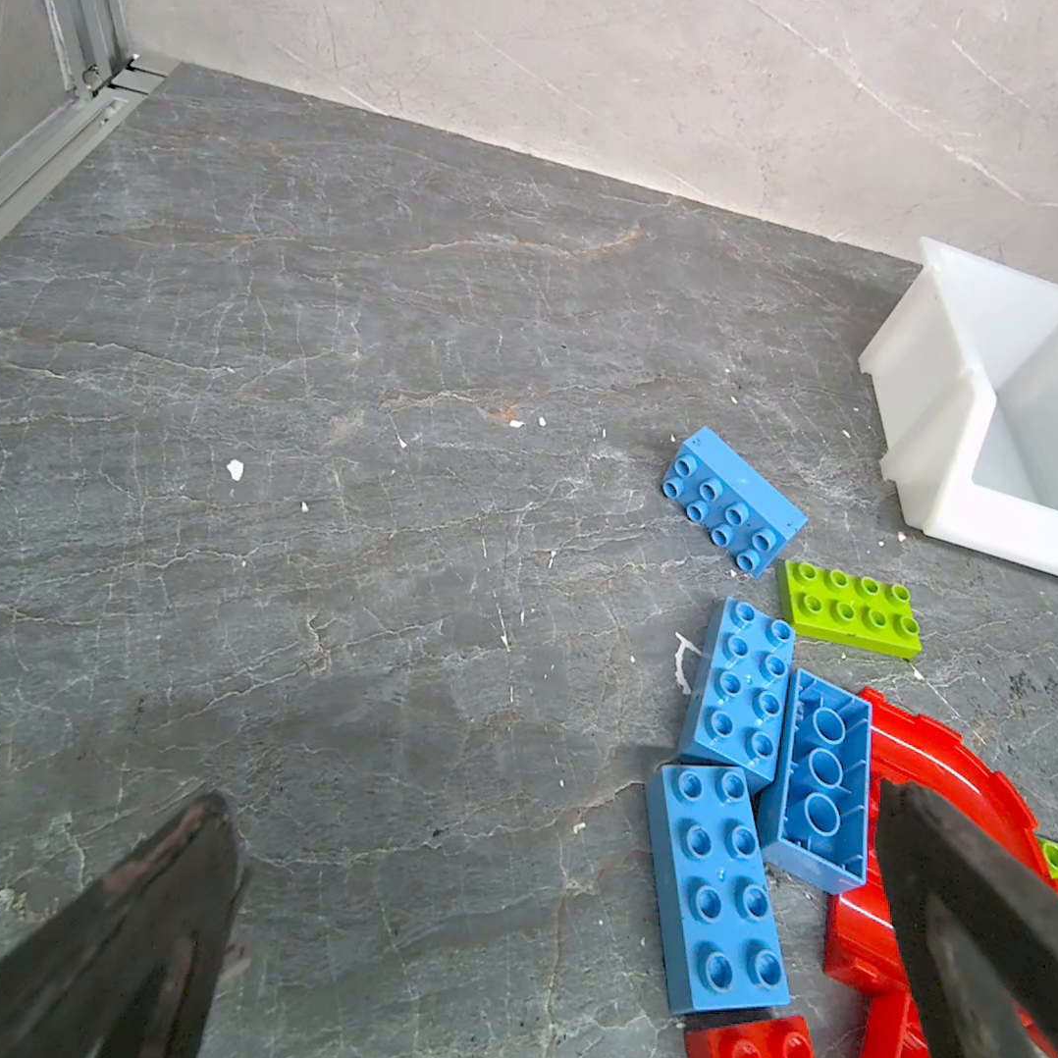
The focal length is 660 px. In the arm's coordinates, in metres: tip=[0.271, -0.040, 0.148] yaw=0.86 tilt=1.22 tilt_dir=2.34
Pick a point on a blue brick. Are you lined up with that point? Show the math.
Blue brick: pixel (707, 855)
Going straight down, the gripper lands at: (453, 988)
Gap right in the image ≈ 0.077 m
Gap up in the image ≈ 0.031 m
Image right, in the arm's axes = (cos(yaw), sin(yaw)) = (cos(0.86), sin(0.86)) = (0.652, 0.758)
Image up, in the arm's axes = (-sin(yaw), cos(yaw)) = (-0.758, 0.652)
Move = gap right × image right + gap up × image up = 0.077 × (0.652, 0.758) + 0.031 × (-0.758, 0.652) = (0.027, 0.079) m
Goal = tip + move = (0.271, -0.040) + (0.027, 0.079) = (0.298, 0.039) m
Length of the move = √(0.027² + 0.079²) = 0.083 m
Lined up (within 0.02 m)? 0.083 ≥ 0.02, so no
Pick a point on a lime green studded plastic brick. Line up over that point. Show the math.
Lime green studded plastic brick: pixel (844, 609)
Going straight down, the gripper lands at: (453, 988)
Gap right in the image ≈ 0.165 m
Gap up in the image ≈ 0.132 m
Image right, in the arm's axes = (cos(yaw), sin(yaw)) = (cos(0.86), sin(0.86)) = (0.652, 0.758)
Image up, in the arm's axes = (-sin(yaw), cos(yaw)) = (-0.758, 0.652)
Move = gap right × image right + gap up × image up = 0.165 × (0.652, 0.758) + 0.132 × (-0.758, 0.652) = (0.008, 0.211) m
Goal = tip + move = (0.271, -0.040) + (0.008, 0.211) = (0.279, 0.171) m
Length of the move = √(0.008² + 0.211²) = 0.211 m
Lined up to begin with (within 0.02 m)? 0.211 ≥ 0.02, so no
